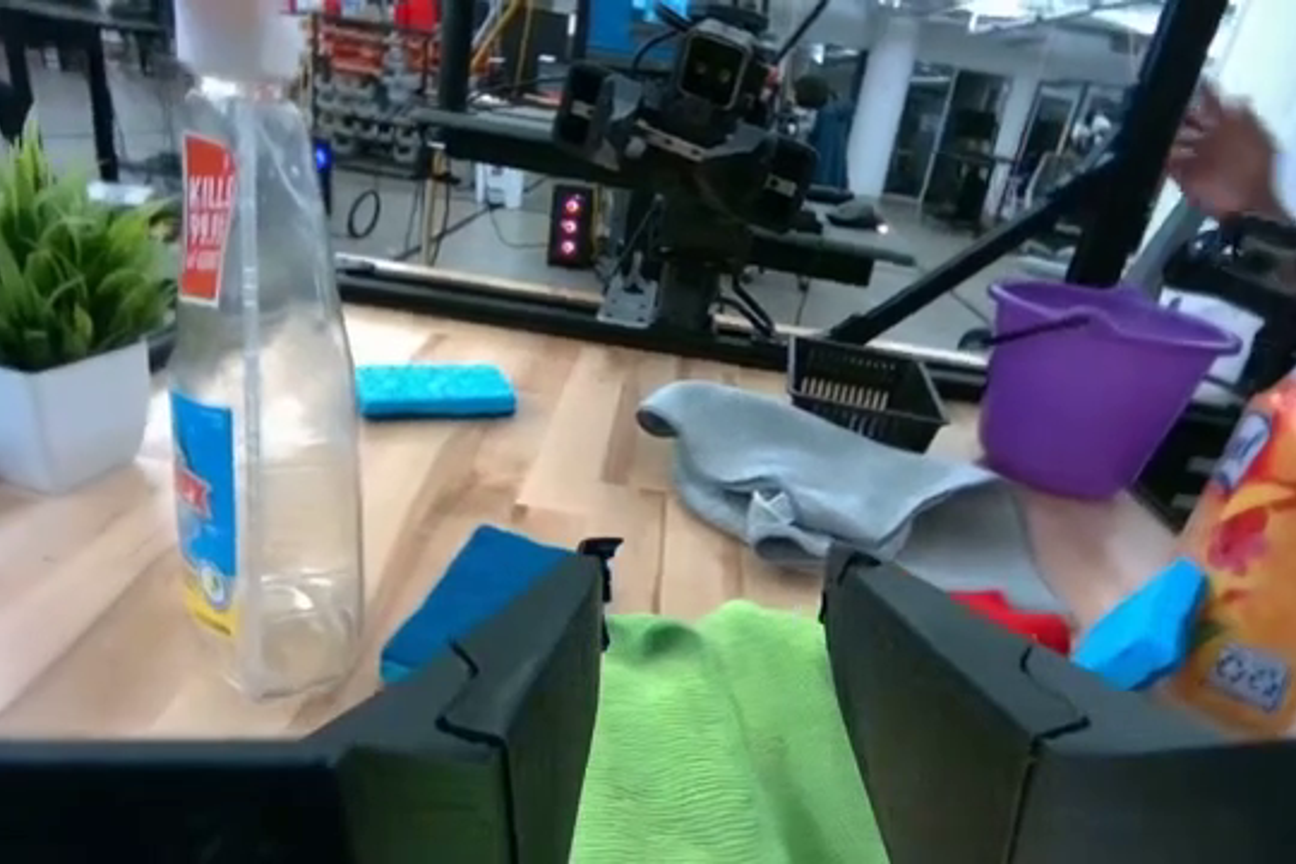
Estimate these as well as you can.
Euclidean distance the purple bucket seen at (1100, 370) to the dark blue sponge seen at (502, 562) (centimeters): 39.3
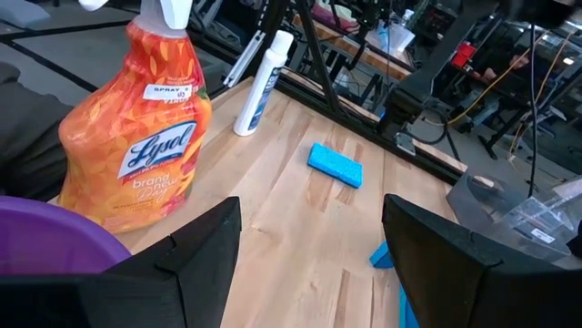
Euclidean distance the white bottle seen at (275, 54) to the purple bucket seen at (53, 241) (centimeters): 36.9
